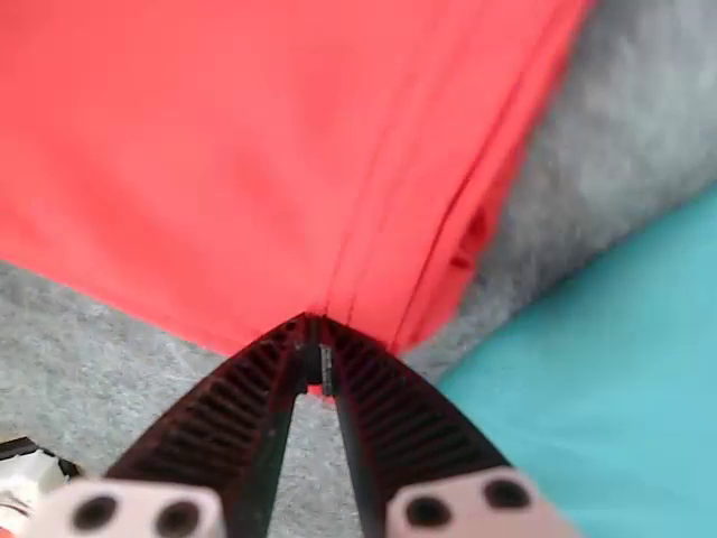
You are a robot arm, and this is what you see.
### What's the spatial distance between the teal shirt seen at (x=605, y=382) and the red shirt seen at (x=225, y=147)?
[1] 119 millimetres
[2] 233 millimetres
1

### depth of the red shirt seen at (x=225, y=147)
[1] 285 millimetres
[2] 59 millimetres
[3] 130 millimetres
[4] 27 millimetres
3

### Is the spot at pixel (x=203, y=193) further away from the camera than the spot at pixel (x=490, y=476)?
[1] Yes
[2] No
1

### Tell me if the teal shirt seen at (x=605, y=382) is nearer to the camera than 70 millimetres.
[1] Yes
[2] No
2

